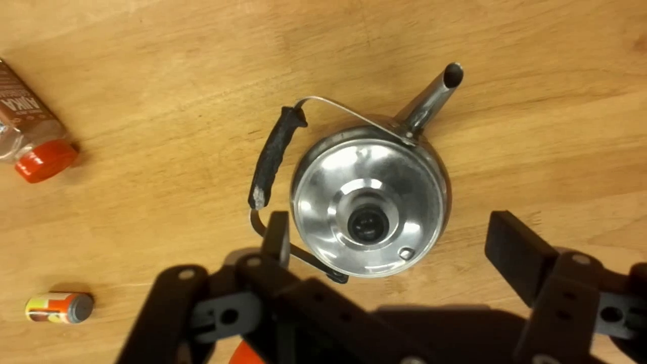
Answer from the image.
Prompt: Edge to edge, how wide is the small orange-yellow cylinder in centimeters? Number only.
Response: 3.1

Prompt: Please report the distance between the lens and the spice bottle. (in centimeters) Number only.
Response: 30.5

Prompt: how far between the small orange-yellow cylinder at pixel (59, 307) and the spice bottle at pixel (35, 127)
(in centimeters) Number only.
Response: 17.8

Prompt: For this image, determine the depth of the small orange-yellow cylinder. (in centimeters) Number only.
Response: 36.2

